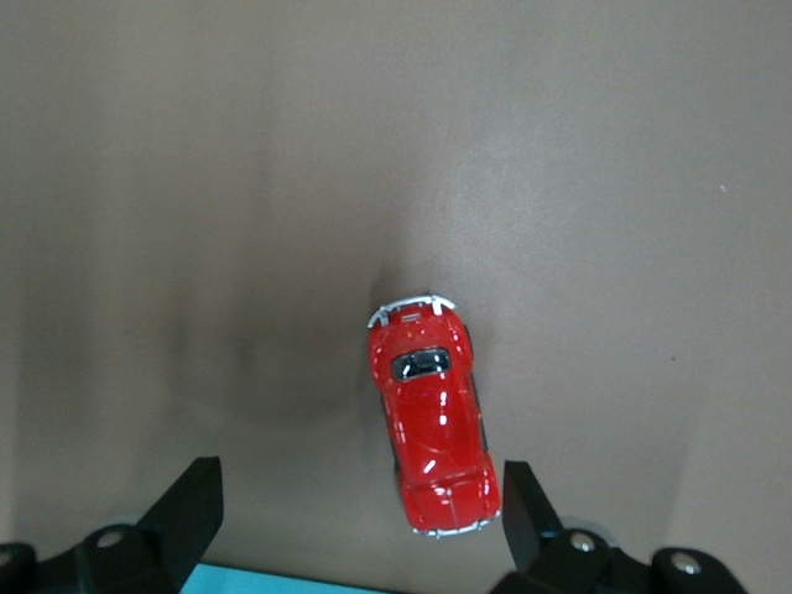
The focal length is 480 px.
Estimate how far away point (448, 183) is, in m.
0.218
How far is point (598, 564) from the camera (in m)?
0.098
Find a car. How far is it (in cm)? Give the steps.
Location: (418, 339)
Endpoints: (406, 298), (463, 532)
Apparent size = √((463 - 406)² + (532 - 298)²) = 241 px
True size ≈ 10.5 cm
Depth = focal length × true size / apparent size = 480 × 10.5 / 241 = 20.9 cm
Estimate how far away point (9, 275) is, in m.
0.222
